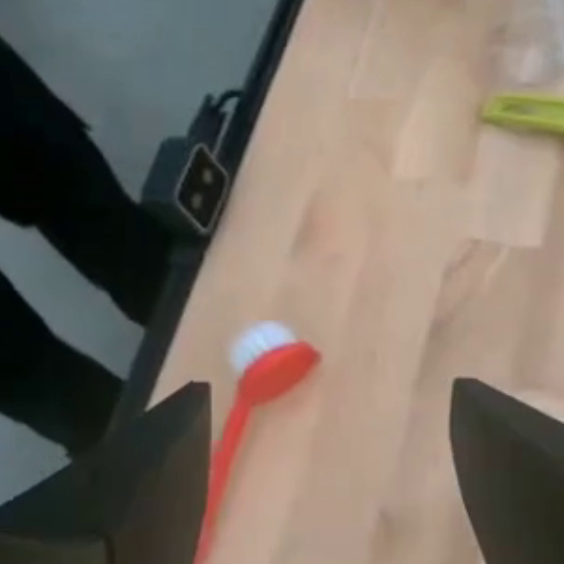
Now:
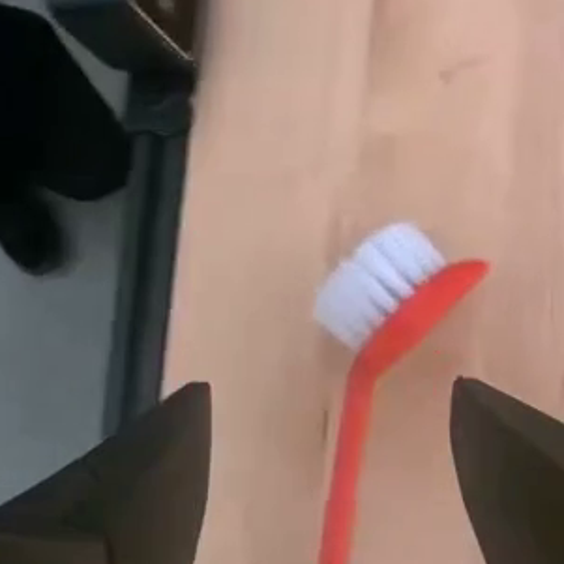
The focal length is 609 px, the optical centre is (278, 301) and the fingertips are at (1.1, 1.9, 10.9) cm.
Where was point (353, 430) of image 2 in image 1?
[232, 433]
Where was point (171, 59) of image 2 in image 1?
[196, 230]
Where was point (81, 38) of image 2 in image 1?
[152, 214]
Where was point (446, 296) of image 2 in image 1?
[296, 364]
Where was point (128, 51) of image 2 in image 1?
[174, 224]
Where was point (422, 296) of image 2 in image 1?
[278, 357]
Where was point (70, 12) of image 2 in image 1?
[146, 204]
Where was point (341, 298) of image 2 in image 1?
[239, 349]
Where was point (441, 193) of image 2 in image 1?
[312, 318]
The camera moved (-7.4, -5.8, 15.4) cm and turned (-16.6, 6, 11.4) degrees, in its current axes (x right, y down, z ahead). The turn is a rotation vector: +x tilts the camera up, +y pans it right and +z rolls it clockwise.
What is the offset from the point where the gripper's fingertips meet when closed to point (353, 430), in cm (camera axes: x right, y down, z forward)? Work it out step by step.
Same point in image 1: (232, 433)
Lens distortion: small
Without the rotation = (232, 433) rotated by (16.6, -6, -11.4) degrees = (178, 269)
Shift in x = 178 - 353 = -175 px
Pixels from centre = 178 - 278 = -100 px
Depth = (focal length · move right - pixels from centre · move ahead) / shift = (609 · (-7.4) - (-100) · 15.4) / (-175) = (-4506.6 - (-1540)) / (-175) = -2966.6 / (-175) = 17.0 cm
Right of the camera = (x - centre x) · depth / focal length = (353 - 278) · 17.0 / 609 = 2.1 cm
Down from the camera = (y - centre y) · depth / focal length = (430 - 301) · 17.0 / 609 = 3.6 cm
From the fingertips = (right, down, depth) - fingertips = (2.1, 3.6, 17.0) - (1.1, 1.9, 10.9) = (1.0, 1.7, 6.1) cm
Between the fingers? no
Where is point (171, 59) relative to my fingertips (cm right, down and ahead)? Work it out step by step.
Same point in image 1: (196, 230)
Lens distortion: small
Without the rotation = (196, 230) rotated by (16.6, -6, -11.4) degrees = (88, 64)
Shift in x = 88 - 171 = -83 px
Pixels from centre = 88 - 278 = -190 px
Depth = (focal length · move right - pixels from centre · move ahead) / shift = (609 · (-7.4) - (-190) · 15.4) / (-83) = (-4506.6 - (-2926)) / (-83) = -1580.6 / (-83) = 19.0 cm
Right of the camera = (x - centre x) · depth / focal length = (171 - 278) · 19.0 / 609 = -3.3 cm
Down from the camera = (y - centre y) · depth / focal length = (59 - 301) · 19.0 / 609 = -7.6 cm
From the fingertips = (right, down, depth) - fingertips = (-3.3, -7.6, 19.0) - (1.1, 1.9, 10.9) = (-4.4, -9.5, 8.1) cm
Between the fingers? no
